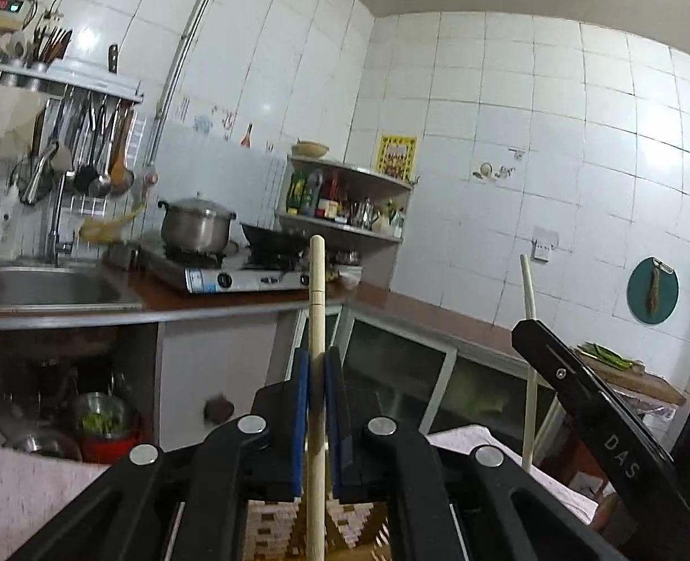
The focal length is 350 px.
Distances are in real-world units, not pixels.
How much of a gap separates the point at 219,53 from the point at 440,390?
1733 millimetres

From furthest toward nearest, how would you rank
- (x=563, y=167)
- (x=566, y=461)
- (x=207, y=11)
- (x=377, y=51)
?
(x=377, y=51) → (x=563, y=167) → (x=566, y=461) → (x=207, y=11)

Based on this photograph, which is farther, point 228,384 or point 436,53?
point 436,53

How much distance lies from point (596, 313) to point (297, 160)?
5.881 ft

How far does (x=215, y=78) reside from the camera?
1271 mm

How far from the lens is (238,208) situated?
1.62 meters

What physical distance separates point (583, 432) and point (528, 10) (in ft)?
8.02

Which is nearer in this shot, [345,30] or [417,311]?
[417,311]

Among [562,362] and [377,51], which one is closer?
[562,362]

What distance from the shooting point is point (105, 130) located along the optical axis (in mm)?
890

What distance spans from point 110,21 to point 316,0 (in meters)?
1.26

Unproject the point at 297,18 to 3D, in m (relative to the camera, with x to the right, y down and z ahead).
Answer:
(-0.232, -1.451, 1.508)

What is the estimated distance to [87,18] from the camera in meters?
0.70

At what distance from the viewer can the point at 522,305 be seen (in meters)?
1.65

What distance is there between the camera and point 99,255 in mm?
1053

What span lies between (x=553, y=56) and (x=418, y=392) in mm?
2011

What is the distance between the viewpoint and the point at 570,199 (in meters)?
1.50

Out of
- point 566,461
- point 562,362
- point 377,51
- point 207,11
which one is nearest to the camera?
point 562,362

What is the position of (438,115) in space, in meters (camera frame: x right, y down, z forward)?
(0.582, -0.979, 1.872)

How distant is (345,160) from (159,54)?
140.7cm

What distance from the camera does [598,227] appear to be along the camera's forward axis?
1427 millimetres

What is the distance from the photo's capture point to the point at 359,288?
1.84m

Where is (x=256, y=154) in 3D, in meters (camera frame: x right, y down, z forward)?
(-0.435, -0.630, 1.618)
